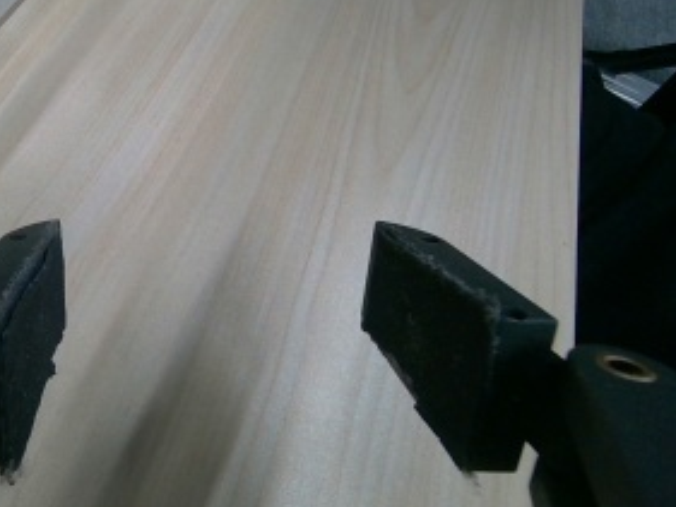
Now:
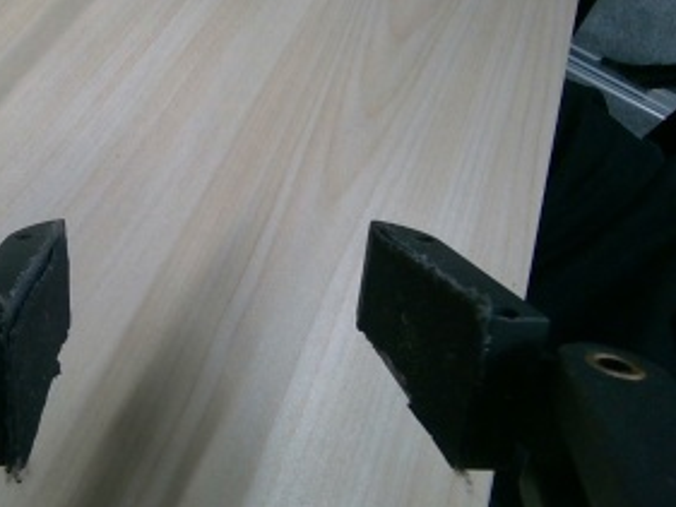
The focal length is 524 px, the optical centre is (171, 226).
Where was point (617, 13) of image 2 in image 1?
hidden
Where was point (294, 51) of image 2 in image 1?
[330, 35]
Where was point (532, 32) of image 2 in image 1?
[547, 9]
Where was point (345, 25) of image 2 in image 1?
[374, 8]
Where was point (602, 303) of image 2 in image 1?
[625, 268]
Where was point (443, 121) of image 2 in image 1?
[477, 95]
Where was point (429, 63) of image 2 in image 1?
[456, 41]
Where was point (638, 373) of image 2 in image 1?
on the gripper
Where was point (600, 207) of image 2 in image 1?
[611, 177]
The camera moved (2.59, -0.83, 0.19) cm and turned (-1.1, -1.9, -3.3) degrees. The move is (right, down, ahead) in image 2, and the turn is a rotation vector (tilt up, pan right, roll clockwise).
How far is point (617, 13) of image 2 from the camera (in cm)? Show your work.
In image 1: hidden, so can't triangulate
Estimated depth ≈ 134.6 cm
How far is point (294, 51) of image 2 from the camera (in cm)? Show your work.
In image 1: (330, 35)
Lens distortion: small
Without the rotation = (330, 35) rotated by (1.1, 1.9, 3.3) degrees = (362, 32)
Shift in x = 362 − 294 = 68 px
Pixels from centre = 362 − 171 = 191 px
Depth = (focal length × move right − pixels from centre × move ahead) ÷ shift = (524 × 2.59 − 191 × 0.19) ÷ 68 = (1357.16 − 36.29) ÷ 68 = 1320.87 ÷ 68 = 19.4 cm
